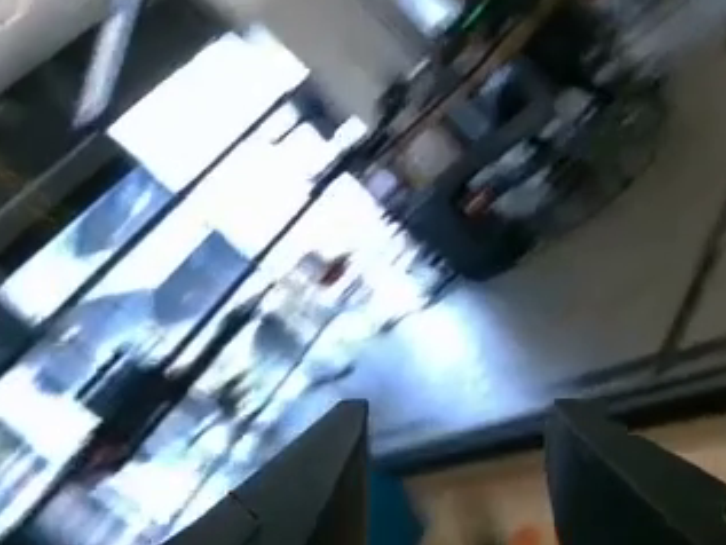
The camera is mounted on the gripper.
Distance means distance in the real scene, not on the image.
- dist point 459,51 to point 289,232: 1.6 m
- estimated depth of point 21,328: 4.1 m
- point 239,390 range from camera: 4.4 m
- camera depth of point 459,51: 3.6 m
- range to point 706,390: 0.4 m
